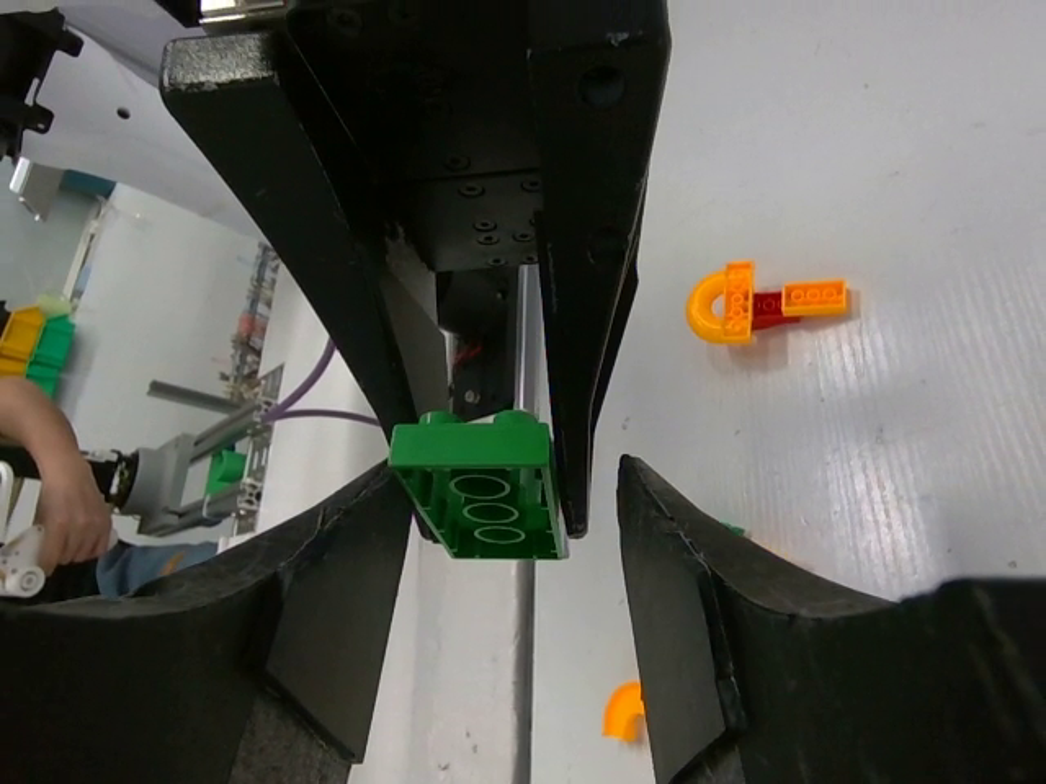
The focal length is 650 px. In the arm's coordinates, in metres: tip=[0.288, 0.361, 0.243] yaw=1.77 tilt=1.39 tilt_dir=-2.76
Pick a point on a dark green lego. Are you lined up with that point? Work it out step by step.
Dark green lego: pixel (478, 481)
Going straight down, the gripper lands at: (551, 479)
Gap right in the image ~ 0.001 m
Gap up in the image ~ -0.005 m
Image right, in the arm's axes = (cos(yaw), sin(yaw)) = (cos(1.77), sin(1.77)) = (-0.198, 0.980)
Image up, in the arm's axes = (-sin(yaw), cos(yaw)) = (-0.980, -0.198)
Move = gap right * image right + gap up * image up = 0.001 * (-0.198, 0.980) + (-0.005) * (-0.980, -0.198) = (0.005, 0.002) m
Goal = tip + move = (0.288, 0.361) + (0.005, 0.002) = (0.293, 0.363) m
Distance to move = sqrt(0.005**2 + 0.002**2) = 0.005 m
Lined up (within 0.02 m)? 0.005 < 0.02, so yes
